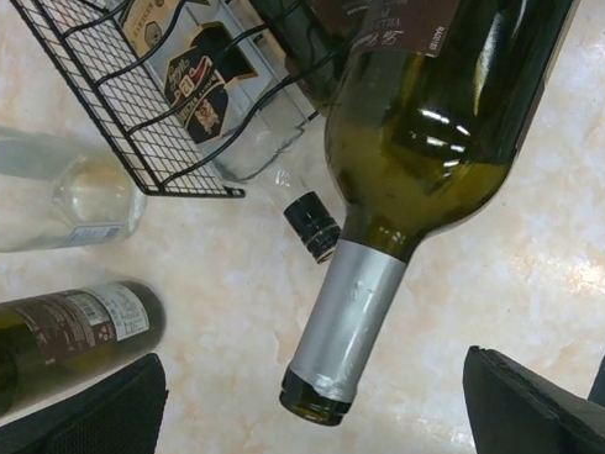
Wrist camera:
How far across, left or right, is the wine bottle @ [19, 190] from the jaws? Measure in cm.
20.6 centimetres to the left

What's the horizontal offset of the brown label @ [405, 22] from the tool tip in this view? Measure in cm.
2.7 centimetres to the right

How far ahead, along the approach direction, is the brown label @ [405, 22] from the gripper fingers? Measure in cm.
9.8 centimetres

